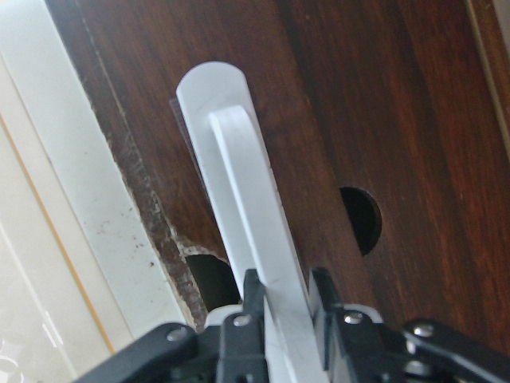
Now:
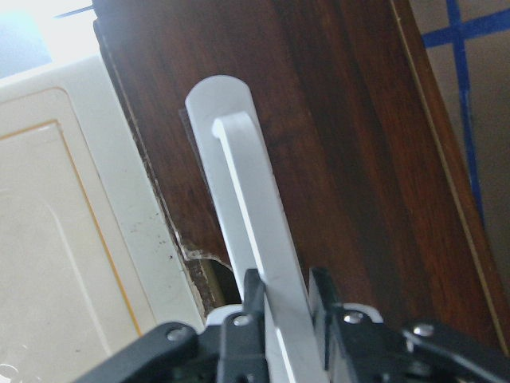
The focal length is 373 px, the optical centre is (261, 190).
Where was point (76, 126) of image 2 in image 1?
[14, 92]
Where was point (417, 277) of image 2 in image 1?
[465, 279]
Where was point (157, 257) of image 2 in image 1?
[133, 264]
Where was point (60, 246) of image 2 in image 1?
[4, 254]
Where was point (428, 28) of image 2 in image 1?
out of view
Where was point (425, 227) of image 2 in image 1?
[478, 217]
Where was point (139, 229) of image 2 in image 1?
[107, 229]
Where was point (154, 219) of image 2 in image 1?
[128, 216]
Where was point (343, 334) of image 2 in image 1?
on the gripper
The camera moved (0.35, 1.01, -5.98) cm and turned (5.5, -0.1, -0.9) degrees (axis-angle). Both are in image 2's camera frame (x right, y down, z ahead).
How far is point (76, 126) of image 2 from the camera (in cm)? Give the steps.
Match in image 1: (14, 92)
Lens distortion: small
Without the rotation = (14, 92) rotated by (-5.5, 0.1, 0.9) degrees = (21, 126)
Disparity in x = 21 - 76 = -55 px
Pixels from centre = 21 - 261 = -240 px
Depth = (focal length · move right - pixels from centre · move ahead) / disparity = (373 · 0.35 - (-240) · (-5.98)) / (-55) = (130.55 - 1435.2) / (-55) = -1304.65 / (-55) = 23.7 cm
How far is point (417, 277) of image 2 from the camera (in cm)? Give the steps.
Match in image 1: (465, 279)
Lens distortion: small
Without the rotation = (465, 279) rotated by (-5.5, 0.1, 0.9) degrees = (470, 321)
Disparity in x = 470 - 417 = 53 px
Pixels from centre = 470 - 261 = 209 px
Depth = (focal length · move right - pixels from centre · move ahead) / disparity = (373 · 0.35 - 209 · (-5.98)) / 53 = (130.55 - (-1249.82)) / 53 = 1380.37 / 53 = 26.0 cm
